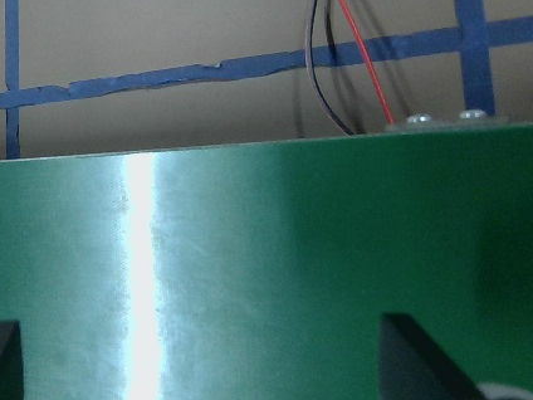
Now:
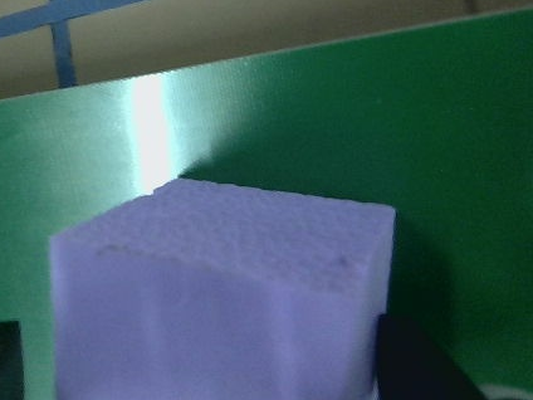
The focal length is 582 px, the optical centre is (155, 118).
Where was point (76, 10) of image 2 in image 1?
[26, 100]
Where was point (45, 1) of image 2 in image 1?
[4, 90]
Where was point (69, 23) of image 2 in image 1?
[20, 109]
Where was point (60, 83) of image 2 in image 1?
[7, 156]
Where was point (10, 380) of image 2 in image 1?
on the gripper
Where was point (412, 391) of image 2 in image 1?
on the gripper
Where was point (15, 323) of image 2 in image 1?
on the gripper
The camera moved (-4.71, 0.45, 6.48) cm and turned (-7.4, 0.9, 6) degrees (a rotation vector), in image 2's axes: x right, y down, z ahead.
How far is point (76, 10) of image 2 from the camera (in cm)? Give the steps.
Same point in image 1: (26, 100)
Lens distortion: small
Without the rotation = (26, 100) rotated by (7.4, -0.9, -6) degrees = (10, 38)
Disparity in x = 10 − 76 = -66 px
Pixels from centre = 10 − 155 = -145 px
Depth = (focal length × move right − pixels from centre × move ahead) ÷ disparity = (582 × (-4.71) − (-145) × 6.48) ÷ (-66) = (-2741.22 − (-939.6)) ÷ (-66) = -1801.62 ÷ (-66) = 27.3 cm
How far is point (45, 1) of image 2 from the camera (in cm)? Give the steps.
Same point in image 1: (4, 90)
Lens distortion: small
Without the rotation = (4, 90) rotated by (7.4, -0.9, -6) degrees = (-14, 30)
Disparity in x = -14 − 45 = -59 px
Pixels from centre = -14 − 155 = -169 px
Depth = (focal length × move right − pixels from centre × move ahead) ÷ disparity = (582 × (-4.71) − (-169) × 6.48) ÷ (-59) = (-2741.22 − (-1095.12)) ÷ (-59) = -1646.1 ÷ (-59) = 27.9 cm
